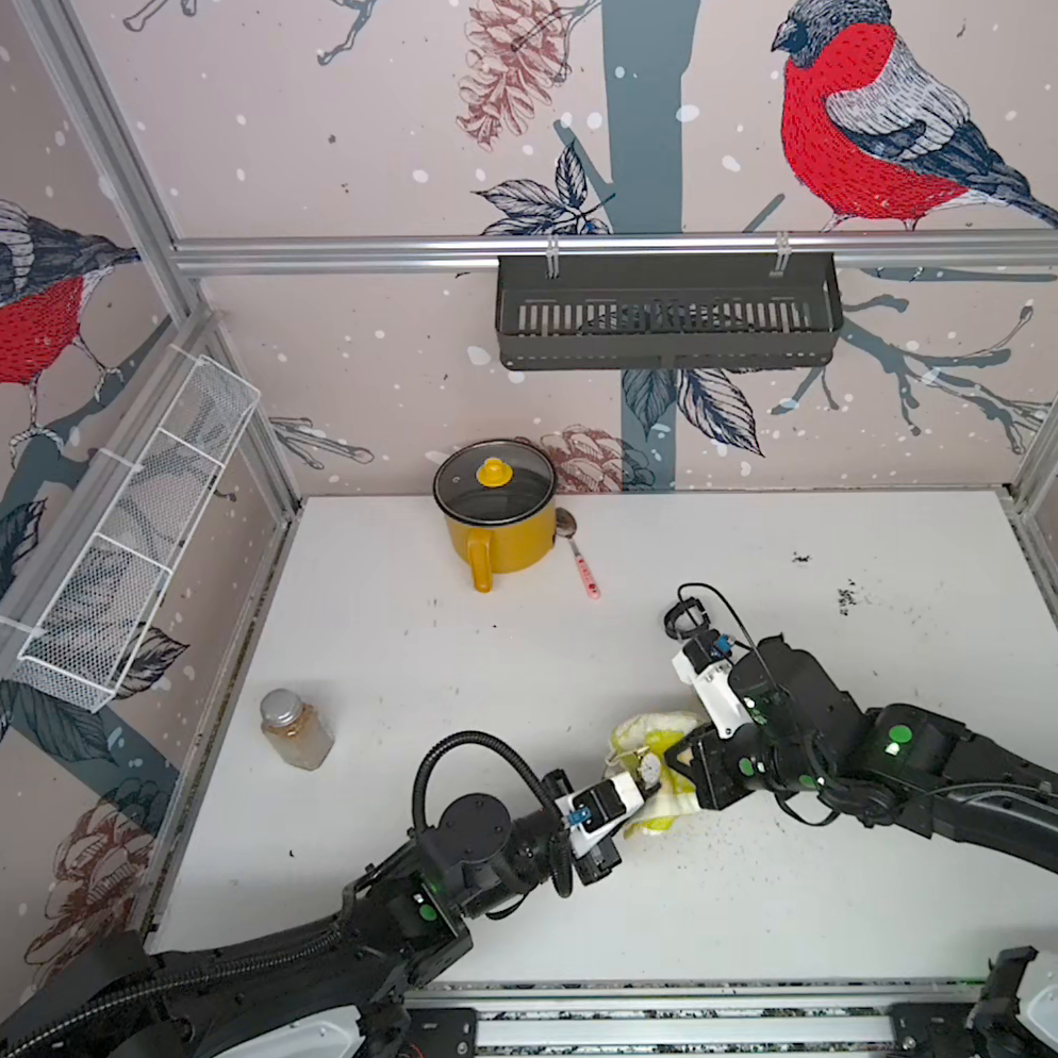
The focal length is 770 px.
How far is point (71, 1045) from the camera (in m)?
0.46
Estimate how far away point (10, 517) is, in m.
0.73
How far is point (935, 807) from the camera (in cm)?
52.2
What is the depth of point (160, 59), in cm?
79.6
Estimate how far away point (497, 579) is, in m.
1.09
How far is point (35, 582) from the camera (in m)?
0.68
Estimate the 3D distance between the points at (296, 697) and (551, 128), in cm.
70.5
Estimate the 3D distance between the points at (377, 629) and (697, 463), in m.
0.55
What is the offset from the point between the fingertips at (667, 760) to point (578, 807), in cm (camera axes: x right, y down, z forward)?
-8.1, 0.2, -13.8
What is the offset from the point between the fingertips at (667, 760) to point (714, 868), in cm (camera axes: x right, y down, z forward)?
5.9, 14.6, 10.2
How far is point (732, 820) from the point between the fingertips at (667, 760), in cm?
18.9
